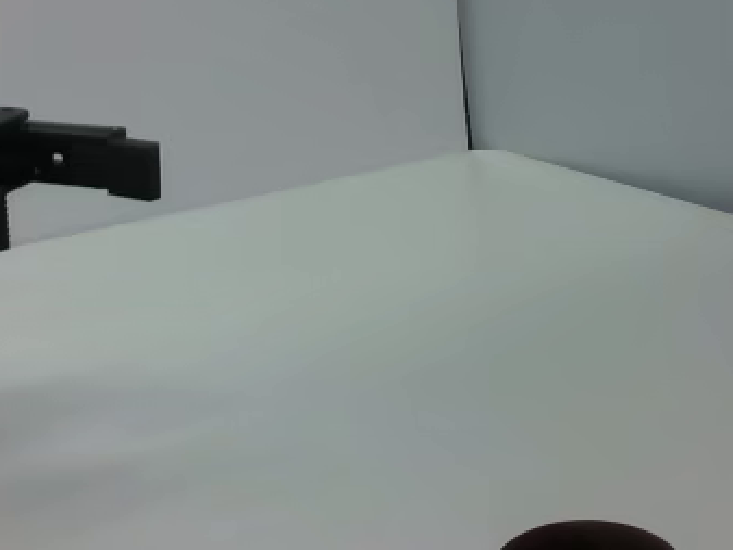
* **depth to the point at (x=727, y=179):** 76.1 centimeters
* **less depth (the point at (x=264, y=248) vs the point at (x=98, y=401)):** the point at (x=98, y=401)
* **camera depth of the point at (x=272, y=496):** 47.9 centimeters
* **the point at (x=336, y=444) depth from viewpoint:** 51.7 centimeters
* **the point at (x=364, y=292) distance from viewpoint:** 69.4 centimeters
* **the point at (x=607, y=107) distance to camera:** 83.8 centimeters
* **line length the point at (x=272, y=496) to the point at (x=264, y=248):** 32.6 centimeters
